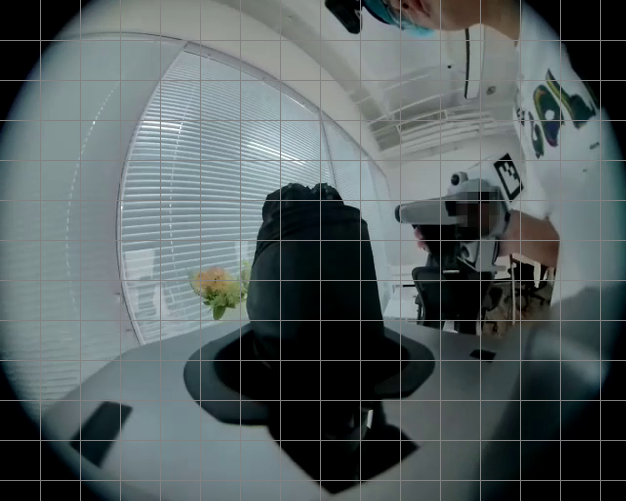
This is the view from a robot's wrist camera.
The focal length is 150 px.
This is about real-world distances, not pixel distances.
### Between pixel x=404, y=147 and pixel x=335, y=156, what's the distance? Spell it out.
Two hundred thirty-two centimetres.

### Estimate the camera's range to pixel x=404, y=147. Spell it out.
Two hundred twenty-eight centimetres.

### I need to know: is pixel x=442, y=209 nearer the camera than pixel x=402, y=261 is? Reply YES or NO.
YES.

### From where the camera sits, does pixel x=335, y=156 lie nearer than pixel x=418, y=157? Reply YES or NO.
YES.

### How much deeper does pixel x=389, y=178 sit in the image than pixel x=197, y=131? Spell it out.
Two hundred fifty centimetres.

